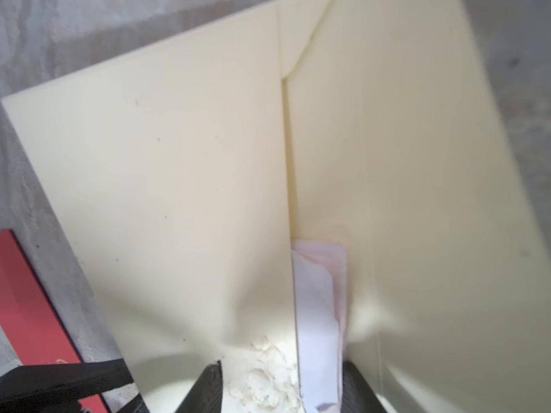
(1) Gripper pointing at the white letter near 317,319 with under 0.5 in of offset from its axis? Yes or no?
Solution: No
